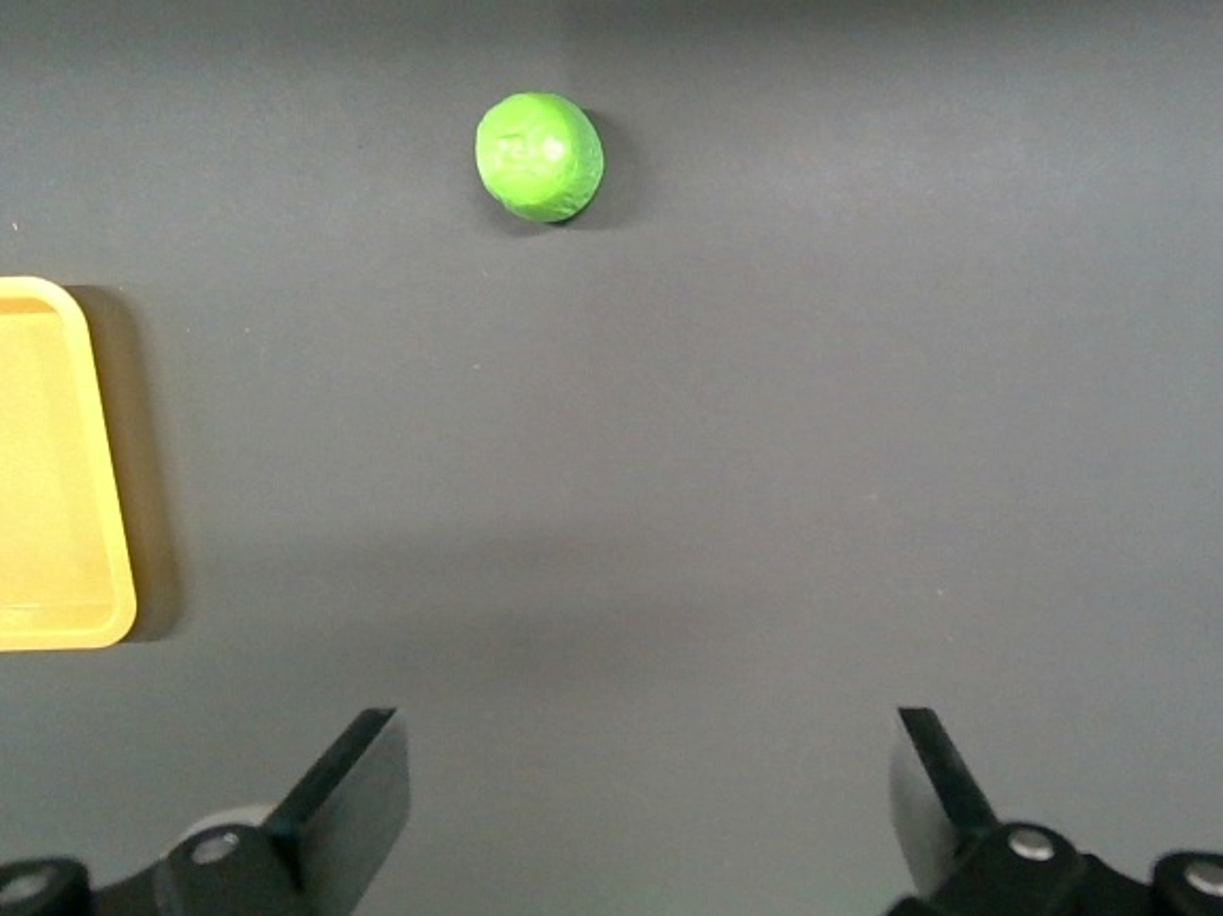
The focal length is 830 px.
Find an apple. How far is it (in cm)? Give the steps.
Location: (537, 156)
Endpoints: (539, 92), (539, 222)
Size in the image = 222 - 92 = 130 px
Real size ~ 7.5 cm
Distance = focal length * real size / size in the image = 830 * 7.5 / 130 = 47.9 cm
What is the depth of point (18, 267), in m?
0.572
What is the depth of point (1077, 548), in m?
0.587
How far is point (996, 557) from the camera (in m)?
0.589
